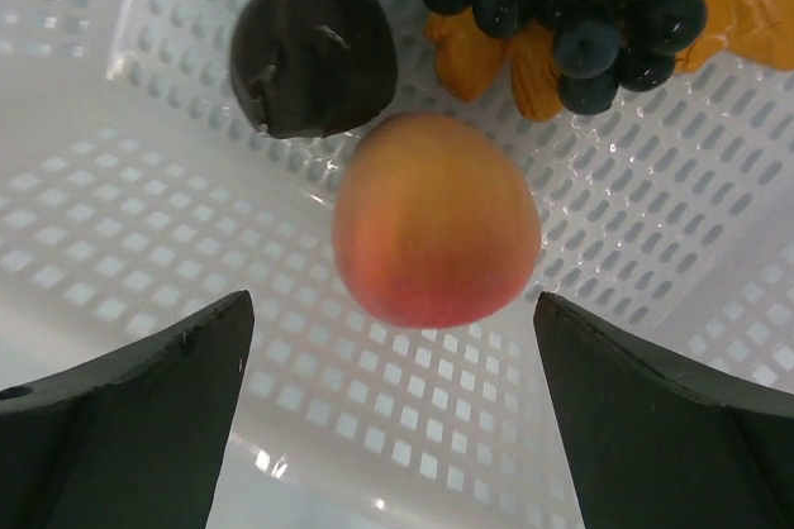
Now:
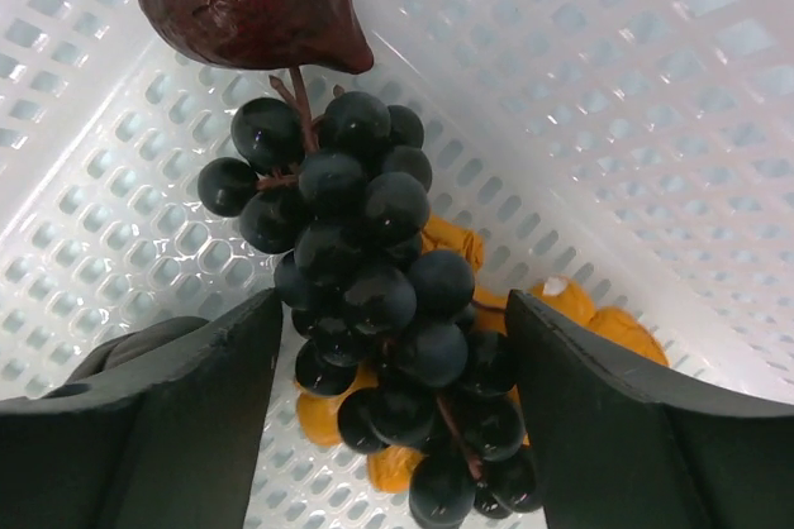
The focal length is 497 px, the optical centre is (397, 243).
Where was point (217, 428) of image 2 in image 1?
on the gripper
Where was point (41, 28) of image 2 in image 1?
out of view
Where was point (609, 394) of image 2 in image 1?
on the gripper
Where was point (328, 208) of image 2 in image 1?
moved
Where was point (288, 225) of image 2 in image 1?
moved
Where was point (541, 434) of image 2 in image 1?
on the gripper
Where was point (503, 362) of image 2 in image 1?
moved
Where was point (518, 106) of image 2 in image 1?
out of view
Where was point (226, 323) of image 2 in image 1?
on the gripper
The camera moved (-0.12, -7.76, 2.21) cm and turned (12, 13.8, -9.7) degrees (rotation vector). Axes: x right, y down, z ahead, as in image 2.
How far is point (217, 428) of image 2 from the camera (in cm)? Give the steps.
In image 1: it moves with the camera, so can't triangulate
Estimated depth ~ 9.8 cm
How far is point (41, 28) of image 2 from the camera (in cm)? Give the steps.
In image 1: out of view, so can't triangulate
Estimated depth ~ 13.6 cm
